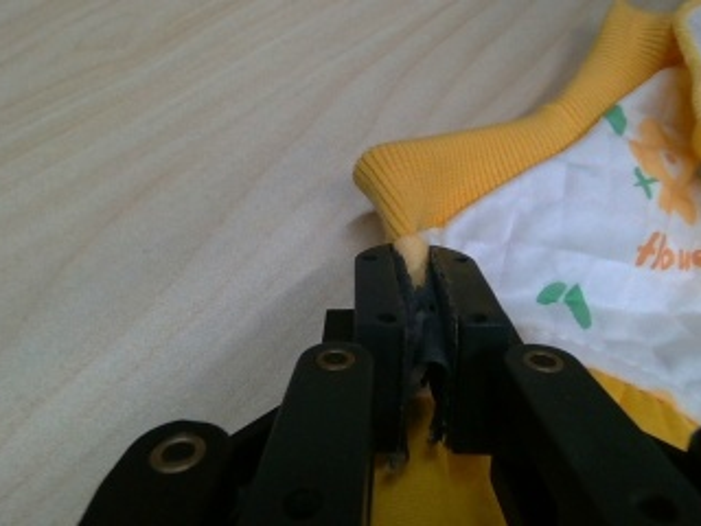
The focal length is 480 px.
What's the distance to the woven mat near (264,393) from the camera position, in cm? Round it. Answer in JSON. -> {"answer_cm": null}
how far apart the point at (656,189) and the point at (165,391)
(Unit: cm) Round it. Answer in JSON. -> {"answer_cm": 12}
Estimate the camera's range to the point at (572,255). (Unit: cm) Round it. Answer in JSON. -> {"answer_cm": 10}
